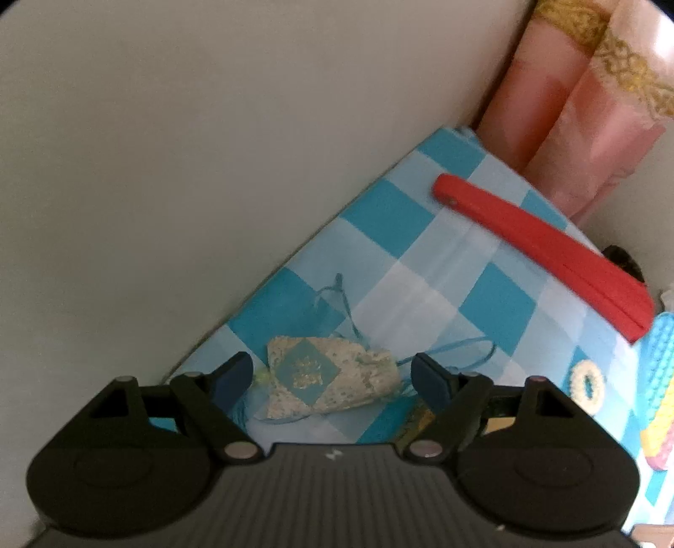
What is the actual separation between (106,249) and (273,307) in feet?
0.41

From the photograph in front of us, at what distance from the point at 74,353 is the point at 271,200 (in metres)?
0.11

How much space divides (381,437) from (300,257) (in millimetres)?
127

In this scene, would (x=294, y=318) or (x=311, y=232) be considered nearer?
(x=294, y=318)

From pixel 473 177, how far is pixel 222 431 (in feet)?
0.93

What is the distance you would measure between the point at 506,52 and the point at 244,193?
1.307ft

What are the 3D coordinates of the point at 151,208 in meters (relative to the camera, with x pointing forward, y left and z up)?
(0.085, 0.057, 0.023)

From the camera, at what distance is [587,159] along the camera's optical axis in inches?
9.59

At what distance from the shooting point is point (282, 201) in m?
0.15

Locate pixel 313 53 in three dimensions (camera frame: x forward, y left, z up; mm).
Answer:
(90, 7, 82)

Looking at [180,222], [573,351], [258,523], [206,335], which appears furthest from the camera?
[573,351]

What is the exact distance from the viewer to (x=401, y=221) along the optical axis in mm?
231

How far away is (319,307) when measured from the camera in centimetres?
19.8

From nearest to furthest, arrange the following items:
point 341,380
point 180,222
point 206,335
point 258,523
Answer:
point 258,523, point 180,222, point 341,380, point 206,335

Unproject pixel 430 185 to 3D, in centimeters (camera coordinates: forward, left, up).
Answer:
(25.0, -8.2, 8.3)

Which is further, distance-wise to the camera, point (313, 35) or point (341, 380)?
point (341, 380)

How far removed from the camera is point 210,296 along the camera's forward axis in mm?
156

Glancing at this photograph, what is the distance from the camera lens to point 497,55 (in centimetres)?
26.5

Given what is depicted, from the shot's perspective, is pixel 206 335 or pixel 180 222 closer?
pixel 180 222

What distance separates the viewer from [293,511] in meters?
0.04

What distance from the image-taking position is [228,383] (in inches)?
4.45

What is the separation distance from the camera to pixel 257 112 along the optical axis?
3.70 inches

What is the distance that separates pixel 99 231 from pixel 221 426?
64 mm
